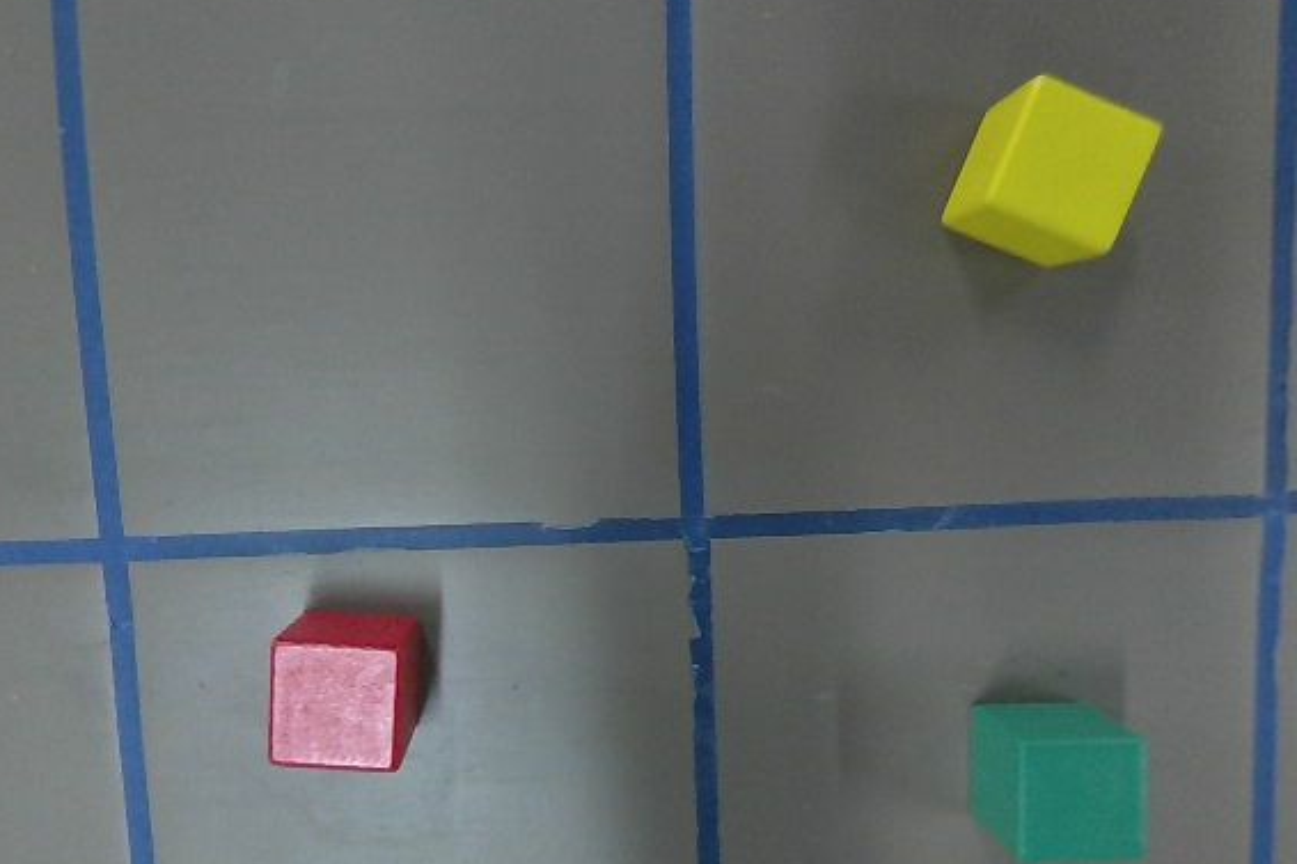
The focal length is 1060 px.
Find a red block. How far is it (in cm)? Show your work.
Position in the image: (342, 670)
Opposite edges: (341, 766), (349, 615)
Apparent span = √((349 − 341)² + (766 − 615)²) = 151 px
True span ≈ 6.0 cm
Distance from the camera = focal length × true span / apparent span = 1060 × 6.0 / 151 = 42.1 cm
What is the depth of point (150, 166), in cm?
41.6
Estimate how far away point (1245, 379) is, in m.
0.433
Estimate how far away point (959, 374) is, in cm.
43.1
